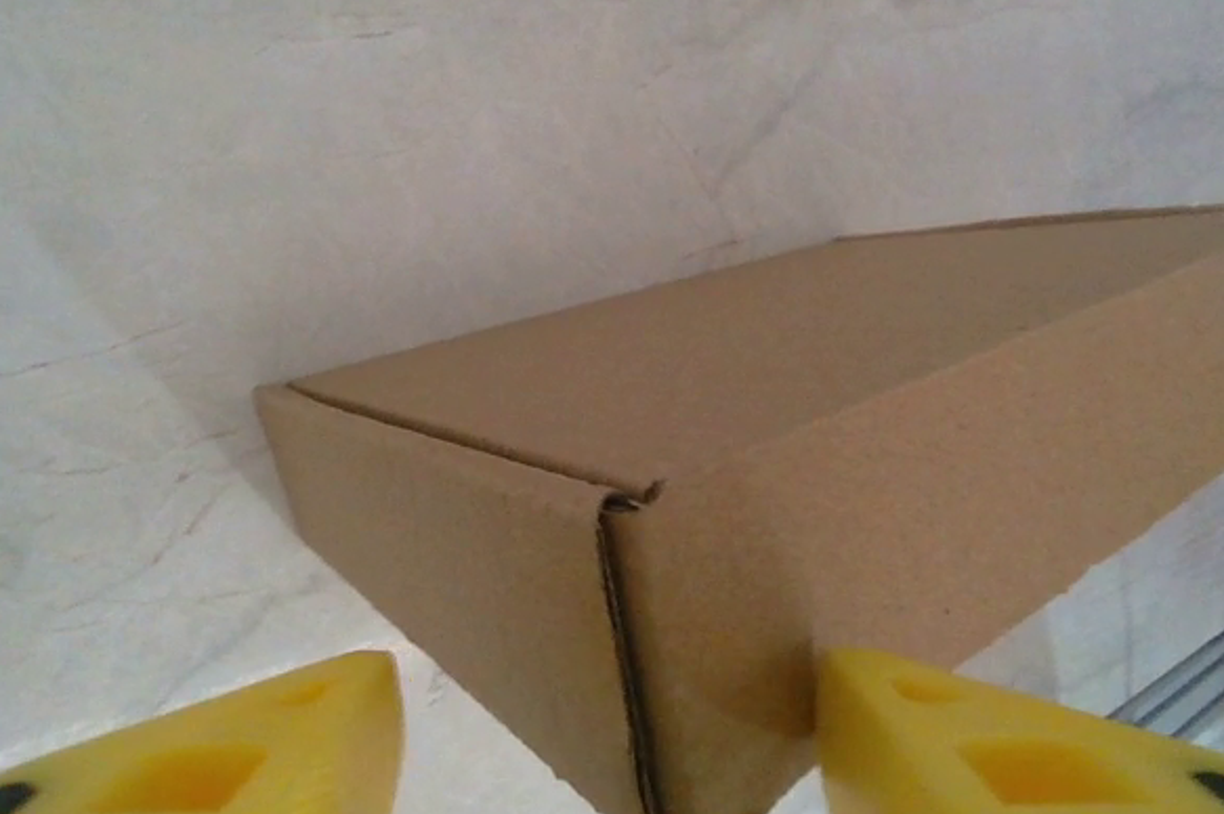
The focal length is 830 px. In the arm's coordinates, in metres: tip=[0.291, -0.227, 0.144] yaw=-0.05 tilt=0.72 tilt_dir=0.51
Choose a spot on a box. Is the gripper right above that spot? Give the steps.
Box: at (645, 496)
Where the gripper would land: (606, 694)
Error right in the picture ≈ -0.003 m
Error up in the picture ≈ 0.026 m
Picture right, in the arm's axes = (cos(yaw), sin(yaw)) = (cos(-0.05), sin(-0.05)) = (0.999, -0.050)
Picture up, in the arm's axes = (-sin(yaw), cos(yaw)) = (0.050, 0.999)
Move = error right × picture right + error up × picture up = -0.003 × (0.999, -0.050) + 0.026 × (0.050, 0.999) = (-0.002, 0.026) m
New position = tip + move = (0.291, -0.227) + (-0.002, 0.026) = (0.289, -0.201) m
Distance to move = √((-0.002)² + 0.026²) = 0.026 m
Lined up (within 0.02 m)? 0.026 ≥ 0.02, so no
